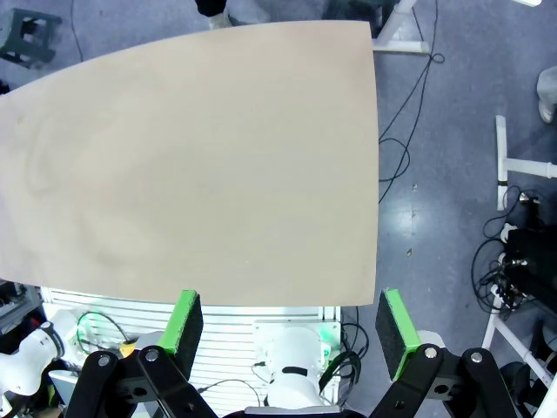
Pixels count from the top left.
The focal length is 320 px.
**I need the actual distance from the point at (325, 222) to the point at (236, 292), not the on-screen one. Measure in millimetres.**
It comes to 248 millimetres.

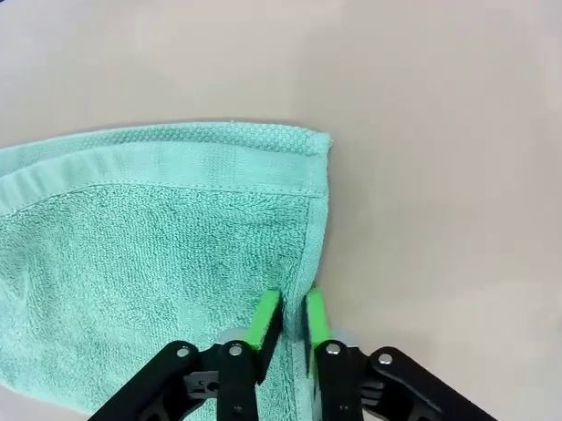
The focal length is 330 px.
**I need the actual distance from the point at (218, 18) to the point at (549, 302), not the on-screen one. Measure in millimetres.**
It comes to 238 millimetres.

